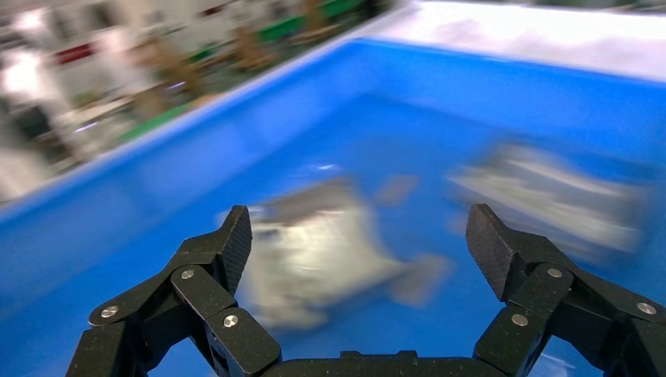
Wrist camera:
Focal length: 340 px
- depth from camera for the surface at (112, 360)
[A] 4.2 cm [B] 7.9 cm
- [B] 7.9 cm
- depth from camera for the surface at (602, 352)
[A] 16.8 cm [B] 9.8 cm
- [B] 9.8 cm
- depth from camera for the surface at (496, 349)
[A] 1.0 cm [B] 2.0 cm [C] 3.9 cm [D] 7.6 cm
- [D] 7.6 cm
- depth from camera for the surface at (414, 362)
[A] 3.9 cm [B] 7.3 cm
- [B] 7.3 cm
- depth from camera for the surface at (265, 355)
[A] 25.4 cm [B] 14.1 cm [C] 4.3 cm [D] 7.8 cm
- [D] 7.8 cm
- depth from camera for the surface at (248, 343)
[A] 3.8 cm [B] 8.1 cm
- [B] 8.1 cm
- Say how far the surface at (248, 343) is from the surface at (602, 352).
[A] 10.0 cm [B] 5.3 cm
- [A] 10.0 cm
